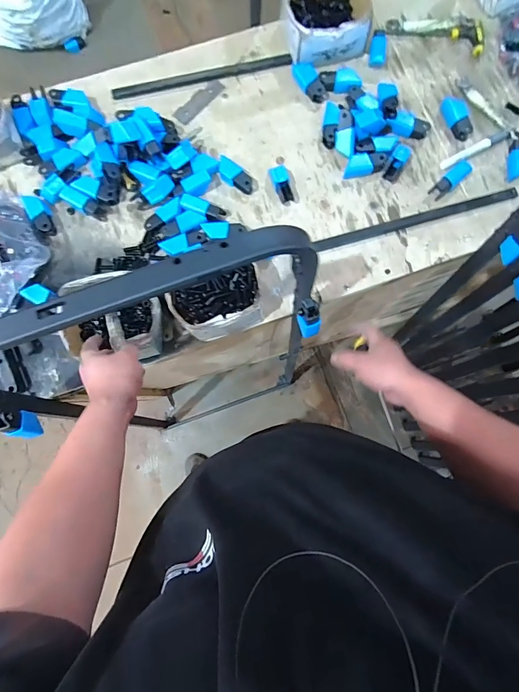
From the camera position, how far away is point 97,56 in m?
1.785

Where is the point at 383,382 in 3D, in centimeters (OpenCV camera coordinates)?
(17.0, 5.1, 51.3)

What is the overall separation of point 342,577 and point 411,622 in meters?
0.040

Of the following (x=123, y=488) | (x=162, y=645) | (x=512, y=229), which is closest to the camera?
(x=162, y=645)

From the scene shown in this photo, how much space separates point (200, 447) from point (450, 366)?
1029 millimetres

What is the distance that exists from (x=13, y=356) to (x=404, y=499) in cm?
68.6

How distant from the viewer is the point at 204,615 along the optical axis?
0.679 feet

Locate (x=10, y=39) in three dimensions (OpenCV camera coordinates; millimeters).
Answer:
(-1126, -1384, 1685)

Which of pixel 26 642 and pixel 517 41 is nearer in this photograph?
pixel 26 642

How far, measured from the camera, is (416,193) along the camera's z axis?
74.9 cm

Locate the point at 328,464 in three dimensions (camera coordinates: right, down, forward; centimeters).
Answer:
(6.1, 10.5, 33.1)

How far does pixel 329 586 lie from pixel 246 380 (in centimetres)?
121.6

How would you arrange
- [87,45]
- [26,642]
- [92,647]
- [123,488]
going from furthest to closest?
[87,45], [123,488], [26,642], [92,647]

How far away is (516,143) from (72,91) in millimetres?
905

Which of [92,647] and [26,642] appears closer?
[92,647]

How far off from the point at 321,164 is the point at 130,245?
41.4cm

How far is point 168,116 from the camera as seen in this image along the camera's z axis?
2.536 ft

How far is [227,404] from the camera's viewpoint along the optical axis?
1.428 m

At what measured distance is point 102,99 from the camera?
77.0cm

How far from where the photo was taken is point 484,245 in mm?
694

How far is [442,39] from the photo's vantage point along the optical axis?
82.9cm

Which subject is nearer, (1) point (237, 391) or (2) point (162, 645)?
(2) point (162, 645)

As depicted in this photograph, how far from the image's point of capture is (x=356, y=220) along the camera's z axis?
732 millimetres
